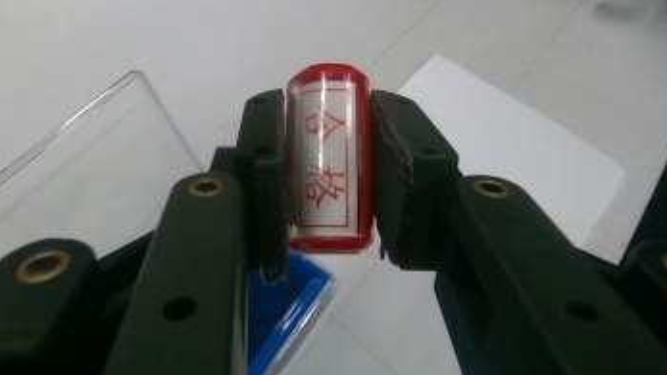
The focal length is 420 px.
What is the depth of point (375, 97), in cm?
11.1
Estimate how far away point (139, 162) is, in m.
0.267
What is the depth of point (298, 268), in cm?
22.1
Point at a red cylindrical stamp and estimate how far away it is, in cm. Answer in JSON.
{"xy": [327, 97], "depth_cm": 10.6}
